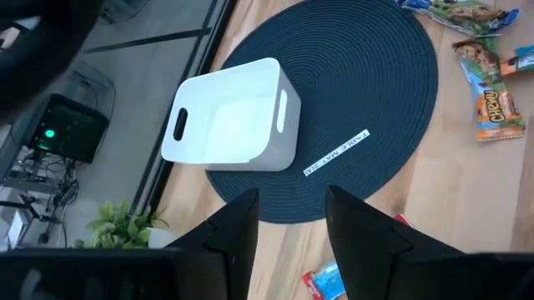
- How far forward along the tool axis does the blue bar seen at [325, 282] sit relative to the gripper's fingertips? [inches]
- The blue bar seen at [325, 282]: 5.1 inches.
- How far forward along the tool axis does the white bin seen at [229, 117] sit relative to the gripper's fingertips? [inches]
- The white bin seen at [229, 117]: 14.2 inches.
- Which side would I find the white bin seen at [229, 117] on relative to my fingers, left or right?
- The white bin seen at [229, 117]? left.
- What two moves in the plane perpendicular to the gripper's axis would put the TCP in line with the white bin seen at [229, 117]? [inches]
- It's 3.1 inches left and 1.8 inches down.
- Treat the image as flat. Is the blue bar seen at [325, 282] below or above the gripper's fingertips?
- In the image, the blue bar seen at [325, 282] is below the gripper's fingertips.
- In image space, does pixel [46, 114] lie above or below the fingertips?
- Pixel [46, 114] appears above the fingertips in the photo.
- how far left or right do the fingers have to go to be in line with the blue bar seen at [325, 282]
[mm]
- Approximately 51 millimetres right.
